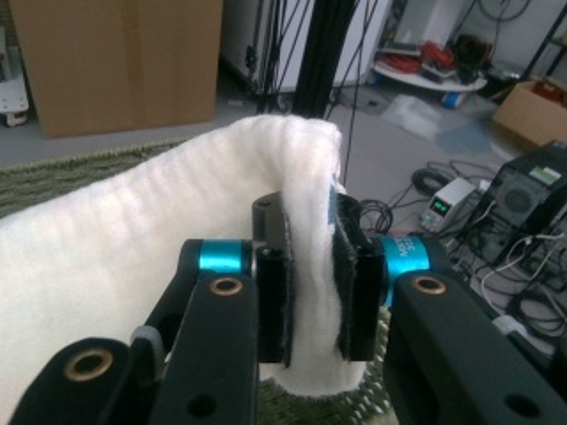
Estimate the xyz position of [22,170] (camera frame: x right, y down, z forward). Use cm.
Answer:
(-18.7, -3.0, 26.4)

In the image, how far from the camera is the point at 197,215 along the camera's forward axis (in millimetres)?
152

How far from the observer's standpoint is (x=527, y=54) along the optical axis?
104.32 inches

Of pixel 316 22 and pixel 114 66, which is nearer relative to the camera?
pixel 316 22

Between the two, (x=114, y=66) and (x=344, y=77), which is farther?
(x=344, y=77)

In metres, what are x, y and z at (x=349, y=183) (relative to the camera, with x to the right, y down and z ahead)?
(0.292, -0.130, 1.728)

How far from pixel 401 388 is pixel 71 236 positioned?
0.437 ft

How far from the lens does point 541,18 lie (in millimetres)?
2546

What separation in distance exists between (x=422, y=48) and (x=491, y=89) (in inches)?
23.16

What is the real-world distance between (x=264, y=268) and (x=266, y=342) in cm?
1.6

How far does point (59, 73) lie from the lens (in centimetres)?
145.6

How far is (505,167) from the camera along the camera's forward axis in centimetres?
130.8

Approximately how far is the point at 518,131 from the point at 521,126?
1.37 inches

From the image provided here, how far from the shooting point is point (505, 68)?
2.75 m

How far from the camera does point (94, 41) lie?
4.729 ft

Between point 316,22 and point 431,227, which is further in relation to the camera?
point 431,227

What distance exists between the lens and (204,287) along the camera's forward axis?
6.9 cm

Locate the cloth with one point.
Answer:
(155, 266)
